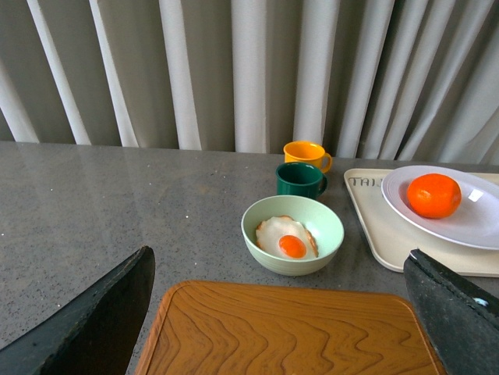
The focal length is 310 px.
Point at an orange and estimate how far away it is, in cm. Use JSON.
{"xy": [433, 195], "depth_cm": 47.1}
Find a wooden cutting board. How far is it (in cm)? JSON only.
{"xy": [288, 331], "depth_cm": 31.8}
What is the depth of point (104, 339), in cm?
7.2
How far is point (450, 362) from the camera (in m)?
0.080
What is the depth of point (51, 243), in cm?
44.3
